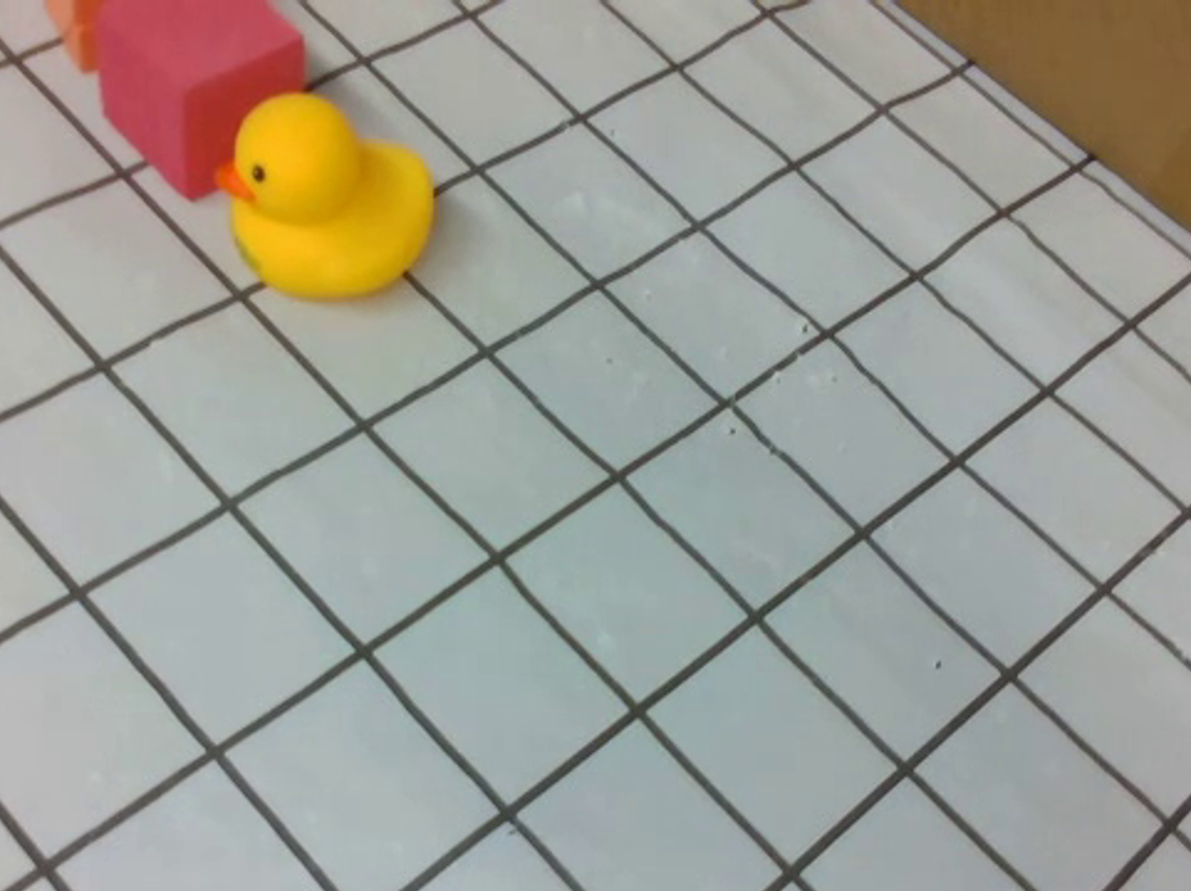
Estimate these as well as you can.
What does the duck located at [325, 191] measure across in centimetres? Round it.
5 cm
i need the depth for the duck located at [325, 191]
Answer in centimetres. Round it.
36 cm
